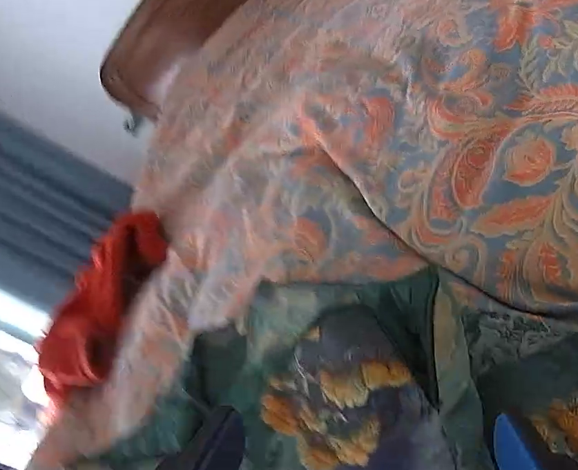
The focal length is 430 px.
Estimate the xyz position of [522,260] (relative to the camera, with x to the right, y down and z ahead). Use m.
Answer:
(0.135, 0.012, 0.221)

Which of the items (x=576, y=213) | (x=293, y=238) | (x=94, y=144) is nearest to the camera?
(x=576, y=213)

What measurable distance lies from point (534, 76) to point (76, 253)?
2.339 metres

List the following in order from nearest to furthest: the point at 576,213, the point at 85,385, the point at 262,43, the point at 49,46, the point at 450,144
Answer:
the point at 576,213 < the point at 450,144 < the point at 85,385 < the point at 262,43 < the point at 49,46

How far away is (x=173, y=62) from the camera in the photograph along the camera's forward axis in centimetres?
180.0

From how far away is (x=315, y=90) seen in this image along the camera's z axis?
2.092ft

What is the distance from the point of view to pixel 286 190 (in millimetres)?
531

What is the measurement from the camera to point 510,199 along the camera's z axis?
243 mm

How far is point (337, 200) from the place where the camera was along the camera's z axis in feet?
1.408

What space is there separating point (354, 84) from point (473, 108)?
23.8 cm

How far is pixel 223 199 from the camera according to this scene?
70.3 cm

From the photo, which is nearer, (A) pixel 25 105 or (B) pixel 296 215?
(B) pixel 296 215

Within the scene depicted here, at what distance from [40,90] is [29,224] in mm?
755

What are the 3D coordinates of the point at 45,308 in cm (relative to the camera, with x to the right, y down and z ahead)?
(-130.8, 33.3, 197.6)

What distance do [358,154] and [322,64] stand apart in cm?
36.8

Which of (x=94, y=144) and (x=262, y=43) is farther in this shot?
(x=94, y=144)

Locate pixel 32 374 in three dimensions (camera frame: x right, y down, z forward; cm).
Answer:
(-157.9, 74.8, 211.7)

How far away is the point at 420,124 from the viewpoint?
1.194 feet

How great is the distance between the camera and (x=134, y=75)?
1.884m

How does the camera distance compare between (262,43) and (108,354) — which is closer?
(108,354)

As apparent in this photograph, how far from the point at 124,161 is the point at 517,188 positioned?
250.9 centimetres

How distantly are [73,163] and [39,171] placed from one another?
237 millimetres

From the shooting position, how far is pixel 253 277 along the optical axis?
0.505 meters
